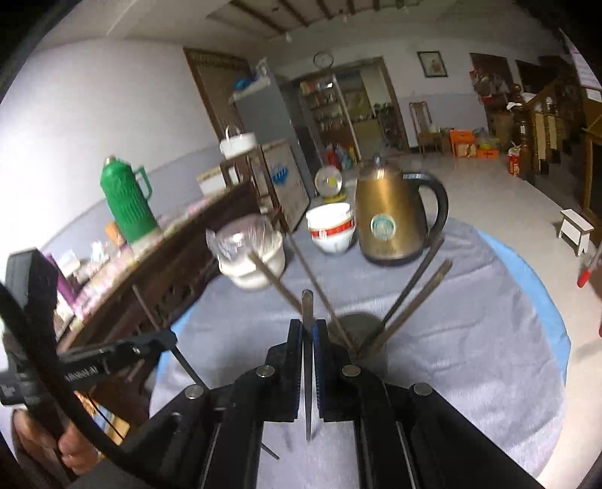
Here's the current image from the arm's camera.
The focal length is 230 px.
**Question:** depth check: the dark chopstick at (307, 301) vs the green thermos at (126, 199), which is farther
Answer in a sentence.
**Answer:** The more distant is the green thermos.

**Question:** Estimate the distance between the camera and the surface at (450, 155). I need it in centimeters. Round it. Tell me briefly.
**Answer:** Somewhere near 315 centimetres.

**Question:** Does the camera see the dark metal cup at (357, 322) at a greater distance than the surface at (207, 122)?
**Answer:** No.

**Question:** Depth estimate for the surface at (332, 445), please. I need it in centimeters. Round it. Tell me briefly.
**Answer:** Roughly 23 centimetres from the viewpoint.

